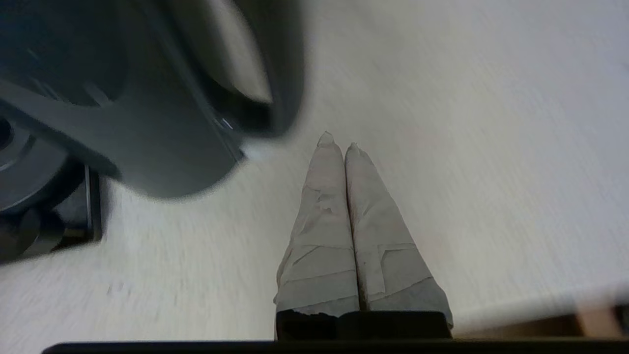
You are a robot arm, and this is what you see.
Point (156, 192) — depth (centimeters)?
The depth is 24.3 centimeters.
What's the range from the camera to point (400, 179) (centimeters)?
28.3 centimeters or so.
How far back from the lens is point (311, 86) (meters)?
Its depth is about 0.311 meters.
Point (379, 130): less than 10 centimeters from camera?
no
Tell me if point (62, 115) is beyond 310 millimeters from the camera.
no
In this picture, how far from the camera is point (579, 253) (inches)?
About 10.6 inches from the camera.
